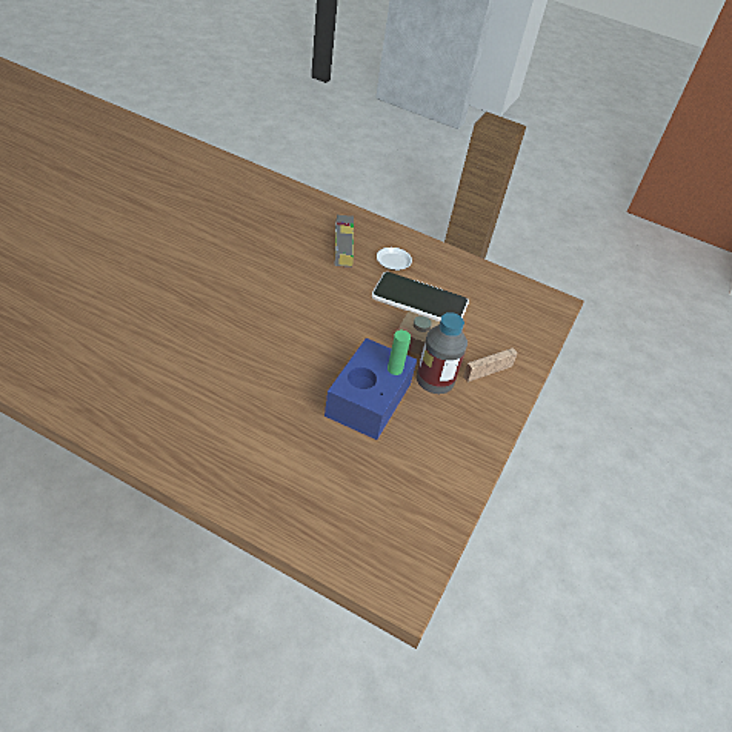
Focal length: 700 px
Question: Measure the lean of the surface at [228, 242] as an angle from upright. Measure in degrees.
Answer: 90 deg.

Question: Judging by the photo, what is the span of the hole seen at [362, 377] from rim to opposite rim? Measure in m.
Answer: 0.037 m.

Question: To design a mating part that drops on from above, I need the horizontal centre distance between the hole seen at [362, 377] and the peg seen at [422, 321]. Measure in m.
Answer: 0.159 m.

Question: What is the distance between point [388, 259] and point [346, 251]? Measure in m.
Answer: 0.075 m.

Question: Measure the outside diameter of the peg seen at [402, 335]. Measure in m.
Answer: 0.020 m.

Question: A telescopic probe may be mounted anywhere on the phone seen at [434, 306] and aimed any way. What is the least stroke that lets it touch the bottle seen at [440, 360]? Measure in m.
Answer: 0.088 m.

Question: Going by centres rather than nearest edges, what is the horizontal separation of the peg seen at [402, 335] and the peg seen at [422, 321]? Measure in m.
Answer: 0.121 m.

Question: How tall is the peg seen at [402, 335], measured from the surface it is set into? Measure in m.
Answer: 0.060 m.

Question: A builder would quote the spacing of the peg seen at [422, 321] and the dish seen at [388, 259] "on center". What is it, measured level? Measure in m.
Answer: 0.177 m.

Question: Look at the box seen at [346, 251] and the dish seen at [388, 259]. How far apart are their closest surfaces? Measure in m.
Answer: 0.039 m.

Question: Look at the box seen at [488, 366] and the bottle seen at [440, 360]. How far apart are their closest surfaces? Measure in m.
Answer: 0.013 m.

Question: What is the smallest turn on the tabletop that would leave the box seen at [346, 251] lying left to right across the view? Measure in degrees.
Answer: 89 deg.

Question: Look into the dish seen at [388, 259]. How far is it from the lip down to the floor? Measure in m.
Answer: 0.007 m.

